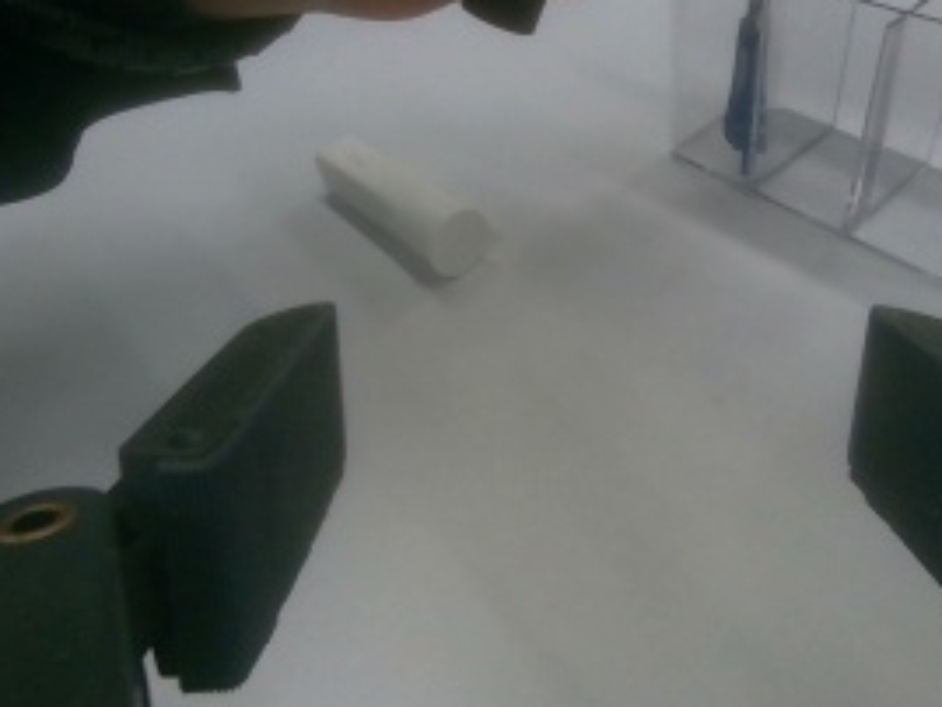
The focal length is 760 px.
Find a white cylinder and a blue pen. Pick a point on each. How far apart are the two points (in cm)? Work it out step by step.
White cylinder: at (442, 229), depth: about 26.8 cm
Blue pen: at (747, 120), depth: about 27.7 cm
Offset in the image plane: about 11.7 cm
Depth offset = 27.7 - 26.8 = 0.9 cm
Straight-line distance = sqrt(offset in the image plane^2 + depth offset^2) = sqrt(11.7^2 + 0.9^2) = 11.7 cm
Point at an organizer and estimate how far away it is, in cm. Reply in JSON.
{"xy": [929, 68], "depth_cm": 21.3}
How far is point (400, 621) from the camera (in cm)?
19.2
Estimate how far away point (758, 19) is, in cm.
24.9
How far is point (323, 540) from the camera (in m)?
0.211
